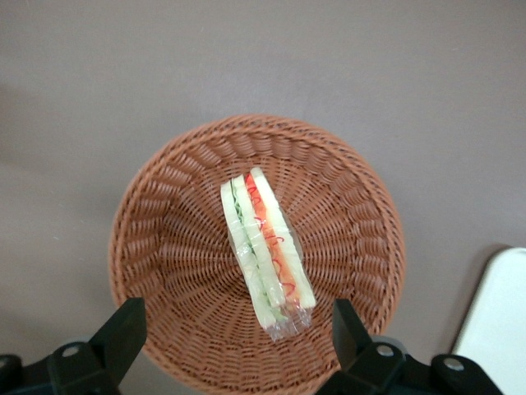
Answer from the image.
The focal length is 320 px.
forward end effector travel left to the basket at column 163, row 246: 19 cm
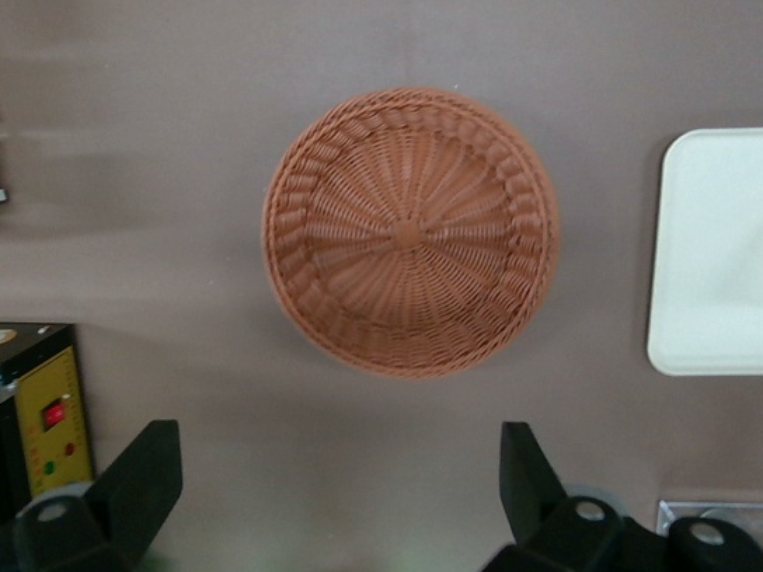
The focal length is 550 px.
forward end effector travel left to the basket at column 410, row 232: 43 cm
